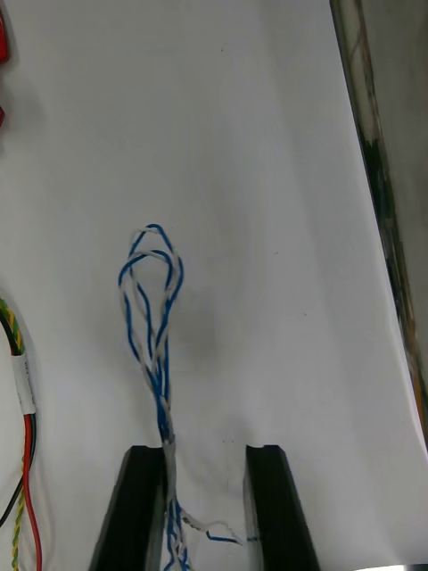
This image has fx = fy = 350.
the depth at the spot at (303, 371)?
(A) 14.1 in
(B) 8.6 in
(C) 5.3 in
(C)
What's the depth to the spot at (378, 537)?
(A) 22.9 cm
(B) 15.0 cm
(B)
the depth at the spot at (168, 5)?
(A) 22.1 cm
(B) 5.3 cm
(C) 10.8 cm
(C)
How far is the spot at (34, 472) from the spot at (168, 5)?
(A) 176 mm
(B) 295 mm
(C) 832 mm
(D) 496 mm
(A)
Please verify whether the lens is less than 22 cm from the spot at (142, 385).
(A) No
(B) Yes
(B)
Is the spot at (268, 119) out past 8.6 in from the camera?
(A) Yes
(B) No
(B)
